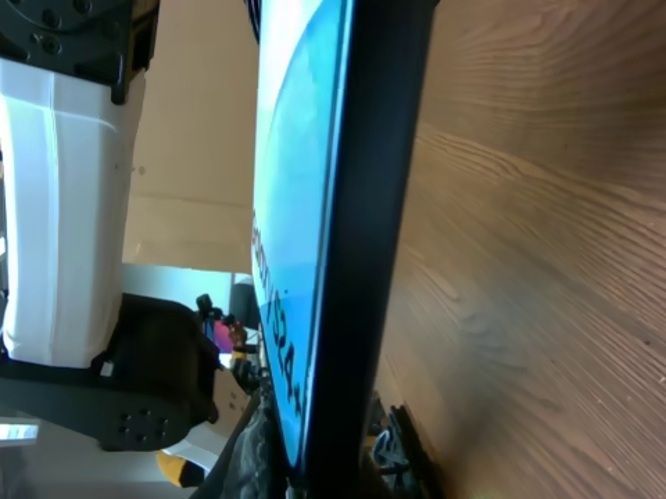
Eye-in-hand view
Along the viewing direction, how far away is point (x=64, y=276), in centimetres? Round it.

24 cm

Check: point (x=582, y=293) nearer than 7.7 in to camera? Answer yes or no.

no

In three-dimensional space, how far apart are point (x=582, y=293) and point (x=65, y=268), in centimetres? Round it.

33 cm

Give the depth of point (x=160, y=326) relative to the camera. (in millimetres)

317 mm

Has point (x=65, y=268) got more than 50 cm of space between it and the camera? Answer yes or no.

no

